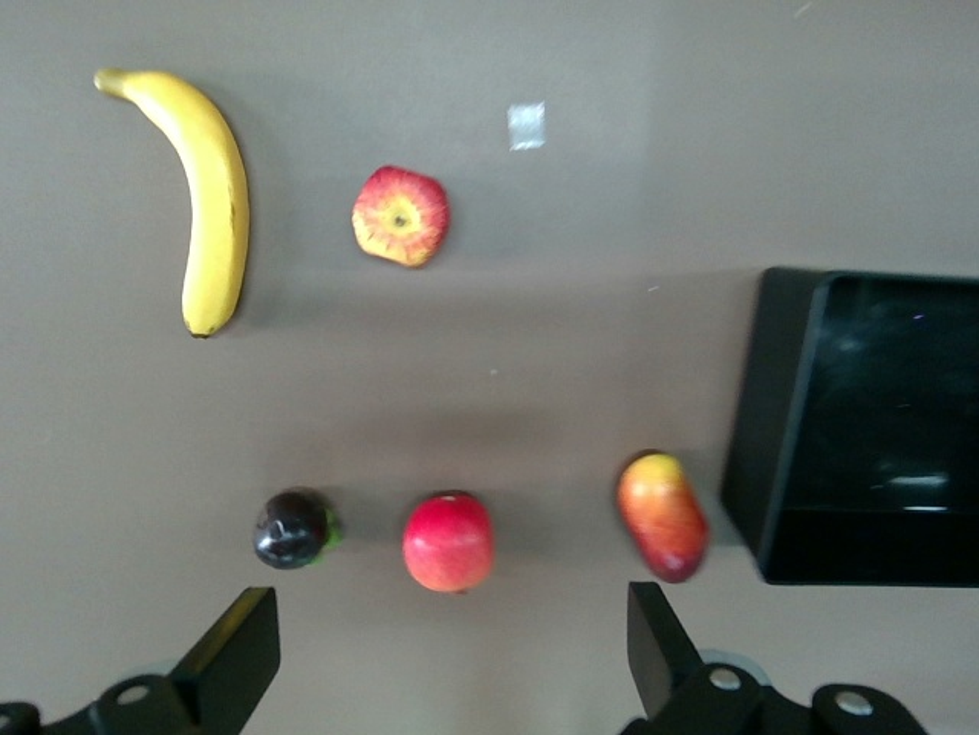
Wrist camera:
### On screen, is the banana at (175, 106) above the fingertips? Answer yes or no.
yes

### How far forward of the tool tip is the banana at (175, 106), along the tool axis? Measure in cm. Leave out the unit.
25.9

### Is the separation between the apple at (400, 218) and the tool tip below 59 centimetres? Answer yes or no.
yes

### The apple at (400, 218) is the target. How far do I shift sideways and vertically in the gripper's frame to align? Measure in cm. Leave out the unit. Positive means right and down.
[-5.4, -14.6]

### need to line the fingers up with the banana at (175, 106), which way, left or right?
left

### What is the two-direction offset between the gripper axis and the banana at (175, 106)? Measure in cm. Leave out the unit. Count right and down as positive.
[-20.9, -22.4]

